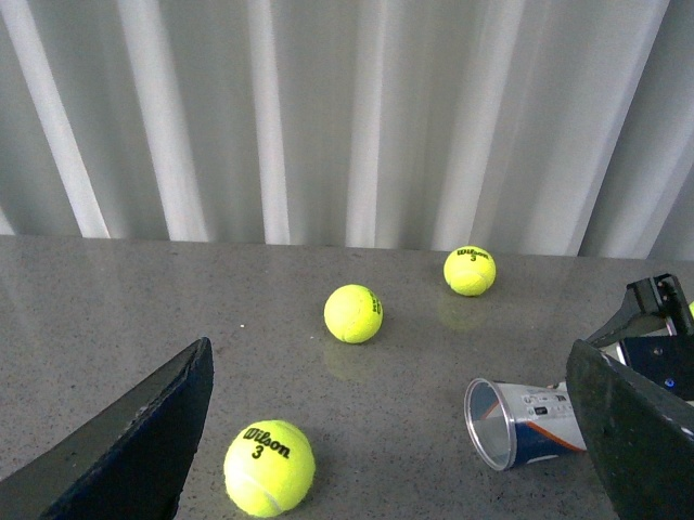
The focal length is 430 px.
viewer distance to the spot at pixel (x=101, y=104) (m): 0.60
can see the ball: True
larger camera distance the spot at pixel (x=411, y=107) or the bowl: Bowl not visible
